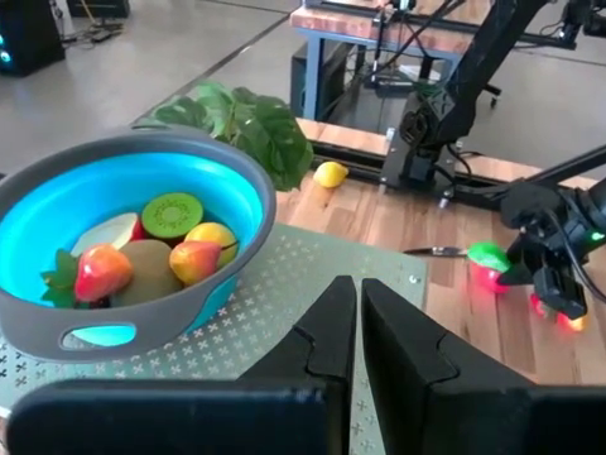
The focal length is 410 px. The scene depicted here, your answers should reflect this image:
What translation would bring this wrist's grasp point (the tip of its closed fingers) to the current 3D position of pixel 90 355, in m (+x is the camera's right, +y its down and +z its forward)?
(-0.116, 0.041, 0.089)

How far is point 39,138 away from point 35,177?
2.552 meters

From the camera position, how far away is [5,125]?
8.270ft

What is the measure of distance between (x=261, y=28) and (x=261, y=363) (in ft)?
15.575

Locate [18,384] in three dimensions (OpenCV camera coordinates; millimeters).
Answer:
(-185, 102, 269)

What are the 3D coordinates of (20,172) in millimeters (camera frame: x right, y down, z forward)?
(-208, -41, 308)

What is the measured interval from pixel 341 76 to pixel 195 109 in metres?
2.118

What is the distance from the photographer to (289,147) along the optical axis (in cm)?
45.2

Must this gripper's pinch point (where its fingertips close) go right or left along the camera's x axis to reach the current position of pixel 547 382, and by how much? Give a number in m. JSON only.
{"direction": "right", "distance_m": 0.262}

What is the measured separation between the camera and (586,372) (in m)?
0.457

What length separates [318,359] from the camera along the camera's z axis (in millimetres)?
64

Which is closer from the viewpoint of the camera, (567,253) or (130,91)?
(567,253)

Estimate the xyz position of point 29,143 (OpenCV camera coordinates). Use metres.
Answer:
(-1.569, -0.482, 2.392)

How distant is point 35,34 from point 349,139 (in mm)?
3314

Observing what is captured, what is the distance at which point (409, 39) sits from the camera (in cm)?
149.8

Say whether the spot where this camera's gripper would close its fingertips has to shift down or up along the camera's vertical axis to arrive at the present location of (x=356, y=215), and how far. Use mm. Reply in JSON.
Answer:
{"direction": "up", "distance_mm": 39}

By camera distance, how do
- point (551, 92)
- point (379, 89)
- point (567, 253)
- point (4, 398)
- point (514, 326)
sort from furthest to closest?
point (551, 92), point (379, 89), point (514, 326), point (567, 253), point (4, 398)

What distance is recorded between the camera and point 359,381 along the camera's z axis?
0.921 feet

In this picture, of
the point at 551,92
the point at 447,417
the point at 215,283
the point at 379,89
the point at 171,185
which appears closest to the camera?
the point at 447,417

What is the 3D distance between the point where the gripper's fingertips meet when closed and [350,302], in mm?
21

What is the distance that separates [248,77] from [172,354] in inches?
128.55

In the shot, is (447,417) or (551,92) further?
(551,92)

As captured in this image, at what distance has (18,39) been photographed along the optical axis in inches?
117.09

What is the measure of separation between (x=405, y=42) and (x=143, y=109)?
6.392 feet

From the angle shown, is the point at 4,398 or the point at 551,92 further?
the point at 551,92

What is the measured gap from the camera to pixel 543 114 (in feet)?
9.662

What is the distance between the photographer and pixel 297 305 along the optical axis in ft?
1.074
